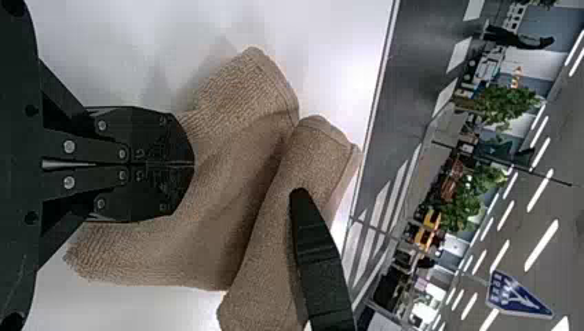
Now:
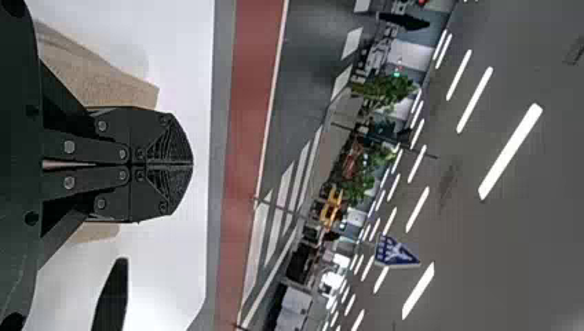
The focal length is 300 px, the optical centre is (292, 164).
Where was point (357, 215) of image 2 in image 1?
[456, 243]
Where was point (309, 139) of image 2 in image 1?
[407, 158]
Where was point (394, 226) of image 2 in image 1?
[507, 262]
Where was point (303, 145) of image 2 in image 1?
[401, 164]
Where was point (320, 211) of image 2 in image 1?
[414, 235]
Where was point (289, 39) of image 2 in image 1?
[394, 55]
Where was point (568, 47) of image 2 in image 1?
out of view
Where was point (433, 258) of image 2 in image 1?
[568, 311]
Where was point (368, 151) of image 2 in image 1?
[472, 172]
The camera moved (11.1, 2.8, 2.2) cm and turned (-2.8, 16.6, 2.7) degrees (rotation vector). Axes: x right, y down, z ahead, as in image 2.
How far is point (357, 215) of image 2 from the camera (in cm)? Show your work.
Same point in image 1: (456, 243)
Lens distortion: small
Without the rotation = (456, 243) rotated by (2.8, -16.6, -2.7) degrees = (358, 215)
Disparity in x = 358 - 357 = 1 px, too small to triangulate
Depth by eye: about 1212.8 cm
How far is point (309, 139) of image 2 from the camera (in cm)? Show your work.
Same point in image 1: (407, 158)
Lens distortion: small
Without the rotation = (407, 158) rotated by (2.8, -16.6, -2.7) degrees = (314, 141)
Disparity in x = 314 - 309 = 5 px, too small to triangulate
Depth by eye: about 588.0 cm
